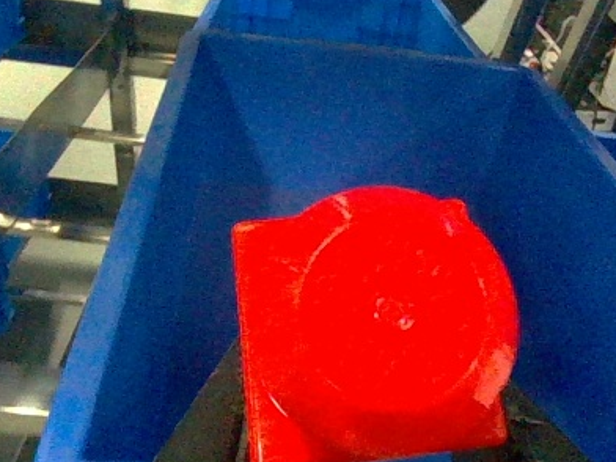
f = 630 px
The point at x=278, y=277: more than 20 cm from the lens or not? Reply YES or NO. NO
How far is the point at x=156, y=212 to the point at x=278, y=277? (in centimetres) I get 30.7 cm.
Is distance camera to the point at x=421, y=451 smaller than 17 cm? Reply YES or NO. YES
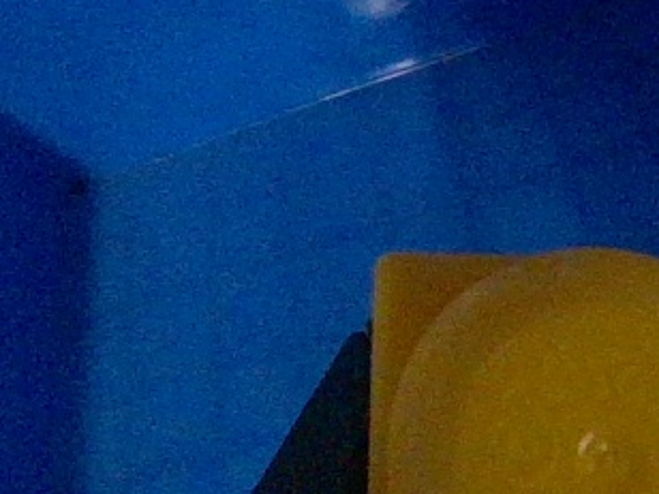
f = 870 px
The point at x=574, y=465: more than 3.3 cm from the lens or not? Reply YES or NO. YES
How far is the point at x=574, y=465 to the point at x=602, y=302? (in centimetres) I get 1.2 cm.
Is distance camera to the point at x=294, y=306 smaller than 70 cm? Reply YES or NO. YES
